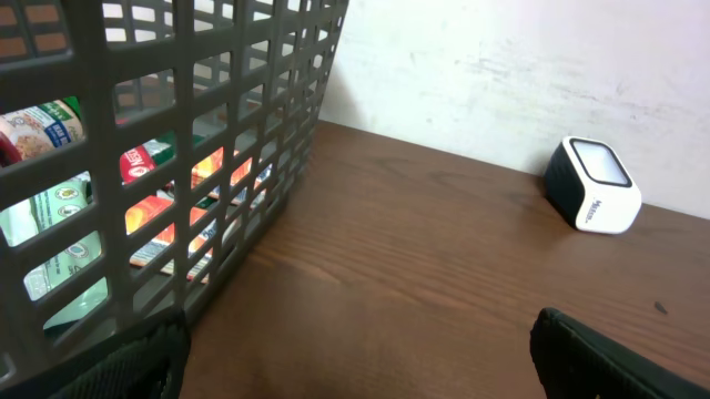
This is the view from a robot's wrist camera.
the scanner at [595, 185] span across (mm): 142
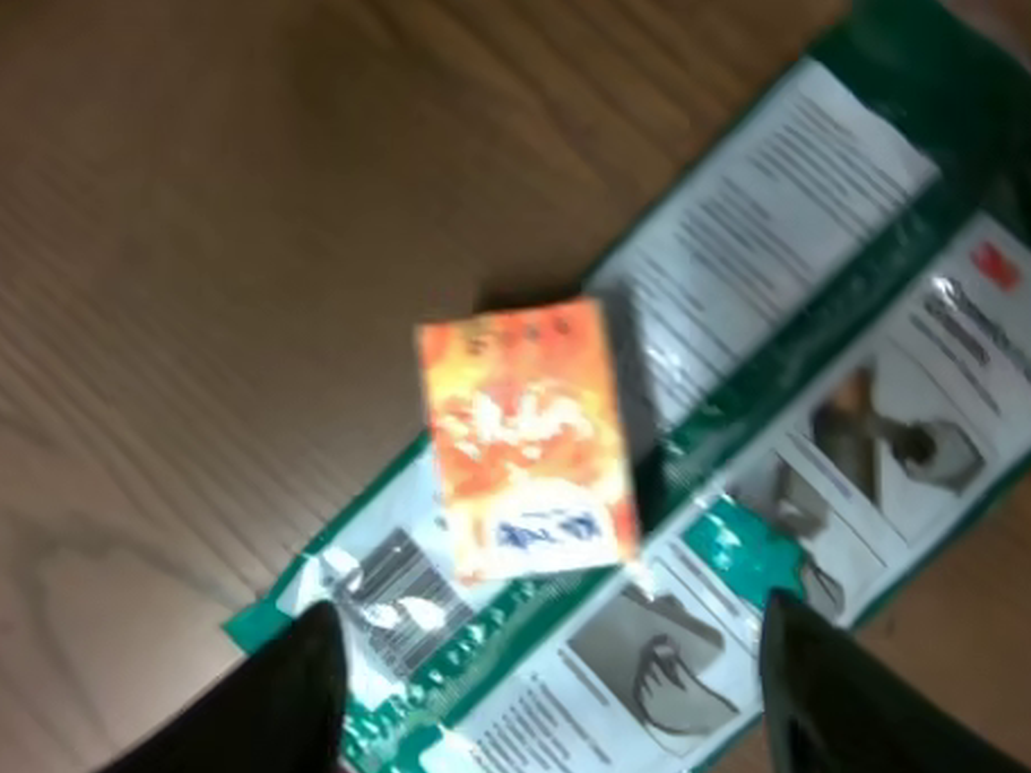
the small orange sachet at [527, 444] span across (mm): 55
